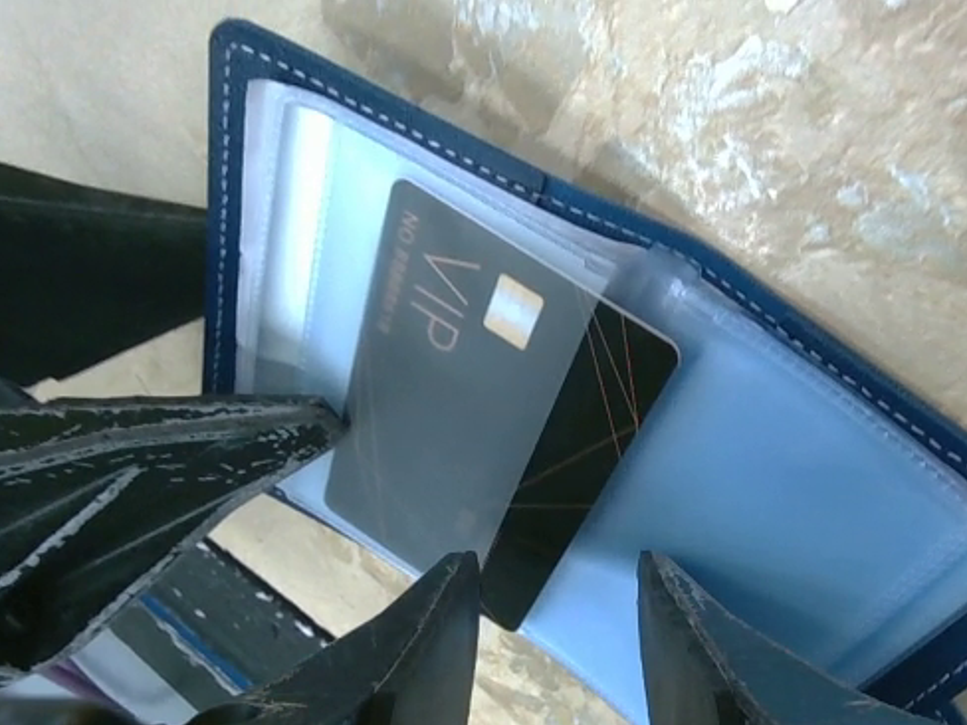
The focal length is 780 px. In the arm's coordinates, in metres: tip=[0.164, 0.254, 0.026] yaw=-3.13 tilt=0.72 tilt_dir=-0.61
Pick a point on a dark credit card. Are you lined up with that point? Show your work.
Dark credit card: at (492, 363)
Spot straight below the gripper: (569, 558)
Error right in the picture ~ -0.011 m
Error up in the picture ~ 0.040 m
Picture right, in the arm's axes = (cos(yaw), sin(yaw)) = (cos(-3.13), sin(-3.13)) = (-1.000, -0.012)
Picture up, in the arm's axes = (-sin(yaw), cos(yaw)) = (0.012, -1.000)
Move = error right * picture right + error up * picture up = -0.011 * (-1.000, -0.012) + 0.040 * (0.012, -1.000) = (0.011, -0.040) m
Goal = tip + move = (0.164, 0.254) + (0.011, -0.040) = (0.175, 0.214) m
Distance to move = sqrt(0.011**2 + (-0.040)**2) = 0.041 m
Lined up (within 0.02 m)? 0.041 >= 0.02, so no
